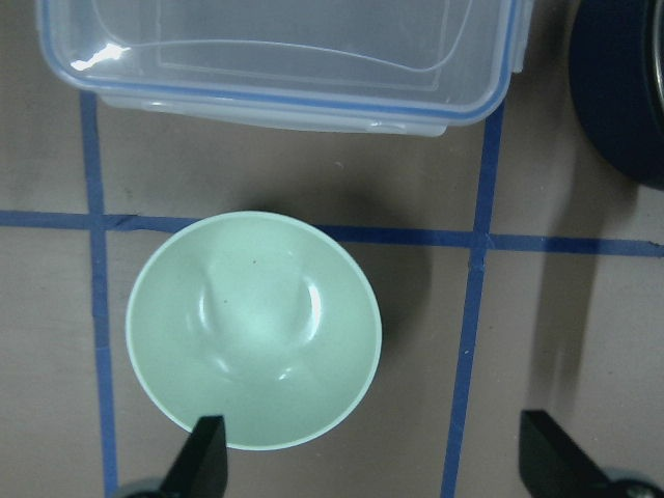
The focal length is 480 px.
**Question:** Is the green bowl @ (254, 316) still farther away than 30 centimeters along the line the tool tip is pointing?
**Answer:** nope

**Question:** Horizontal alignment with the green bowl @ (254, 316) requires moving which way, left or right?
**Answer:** left

